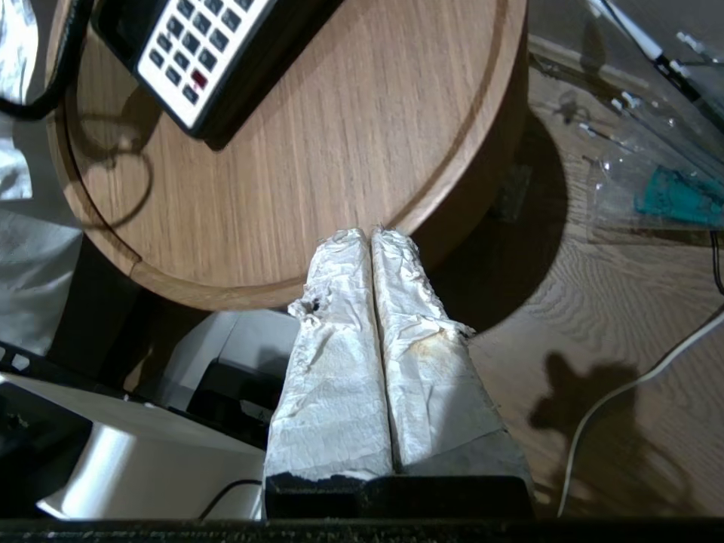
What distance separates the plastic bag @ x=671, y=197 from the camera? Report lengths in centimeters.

65.9 cm.

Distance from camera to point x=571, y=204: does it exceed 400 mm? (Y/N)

Y

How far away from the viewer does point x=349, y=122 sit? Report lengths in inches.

Roughly 13.1 in from the viewpoint.

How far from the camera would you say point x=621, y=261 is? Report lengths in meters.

0.811 m, roughly.

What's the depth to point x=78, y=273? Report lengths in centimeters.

Close to 78.2 cm.

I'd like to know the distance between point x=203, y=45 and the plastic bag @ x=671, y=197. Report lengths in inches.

About 24.2 in.

